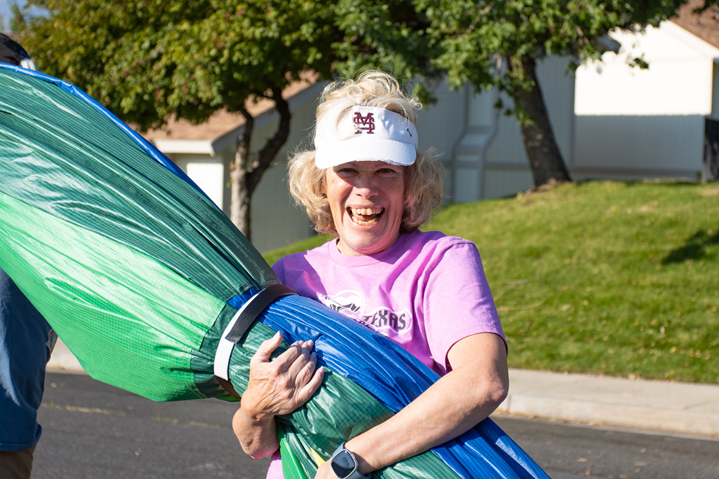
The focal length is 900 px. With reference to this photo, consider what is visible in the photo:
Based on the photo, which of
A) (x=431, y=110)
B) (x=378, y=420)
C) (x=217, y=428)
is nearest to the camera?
(x=378, y=420)

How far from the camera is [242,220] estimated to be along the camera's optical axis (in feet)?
47.7

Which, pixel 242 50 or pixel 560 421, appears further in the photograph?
pixel 242 50

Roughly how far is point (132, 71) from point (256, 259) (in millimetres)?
11497

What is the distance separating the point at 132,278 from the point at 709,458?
5.26 meters

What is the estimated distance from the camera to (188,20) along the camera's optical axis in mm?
12932

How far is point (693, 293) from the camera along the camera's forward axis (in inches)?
390

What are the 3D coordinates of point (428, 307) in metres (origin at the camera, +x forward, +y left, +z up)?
(2.03, -0.16, -0.15)

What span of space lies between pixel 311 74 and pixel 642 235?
743 cm

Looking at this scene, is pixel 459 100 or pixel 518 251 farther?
pixel 459 100

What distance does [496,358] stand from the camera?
1.88m

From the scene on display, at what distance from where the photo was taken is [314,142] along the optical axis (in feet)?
7.30

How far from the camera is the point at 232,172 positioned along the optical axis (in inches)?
600

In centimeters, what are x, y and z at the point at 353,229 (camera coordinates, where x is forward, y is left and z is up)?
(217, 2, 3)

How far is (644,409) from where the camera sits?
725cm

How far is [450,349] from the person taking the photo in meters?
1.93

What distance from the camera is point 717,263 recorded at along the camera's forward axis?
1043cm

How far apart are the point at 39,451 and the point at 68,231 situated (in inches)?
171

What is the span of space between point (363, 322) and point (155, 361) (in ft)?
1.59

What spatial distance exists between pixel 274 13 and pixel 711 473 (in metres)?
8.13

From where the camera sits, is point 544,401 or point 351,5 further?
point 351,5

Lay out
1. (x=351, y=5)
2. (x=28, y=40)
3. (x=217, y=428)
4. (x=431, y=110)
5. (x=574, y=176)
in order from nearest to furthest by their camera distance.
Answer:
(x=217, y=428)
(x=351, y=5)
(x=28, y=40)
(x=431, y=110)
(x=574, y=176)

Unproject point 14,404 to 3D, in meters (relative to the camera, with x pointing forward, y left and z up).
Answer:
(2.46, 0.94, -0.45)
